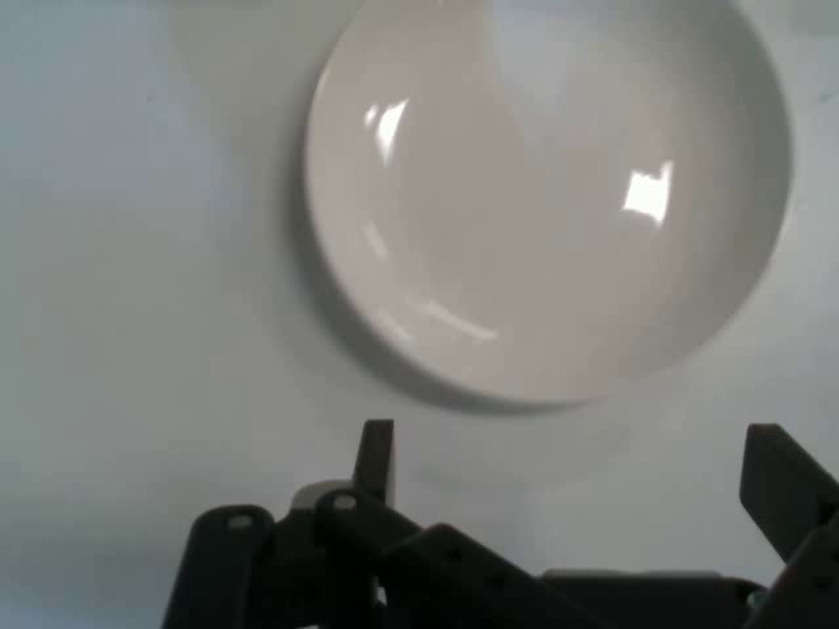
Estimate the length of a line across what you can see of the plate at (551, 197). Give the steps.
Actual size ≈ 18.7 cm
Edge pixels: (291, 207), (785, 207)
Size in pixels = 785 − 291 = 494 px
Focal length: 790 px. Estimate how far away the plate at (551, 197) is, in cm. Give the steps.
Distance = focal length × actual size ÷ size in pixels = 790 × 18.7 ÷ 494 = 29.9 cm
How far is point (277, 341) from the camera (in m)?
0.315
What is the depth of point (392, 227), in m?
0.305
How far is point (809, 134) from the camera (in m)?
0.318
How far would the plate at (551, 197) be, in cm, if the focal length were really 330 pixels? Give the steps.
Distance = focal length × actual size ÷ size in pixels = 330 × 18.7 ÷ 494 = 12.5 cm
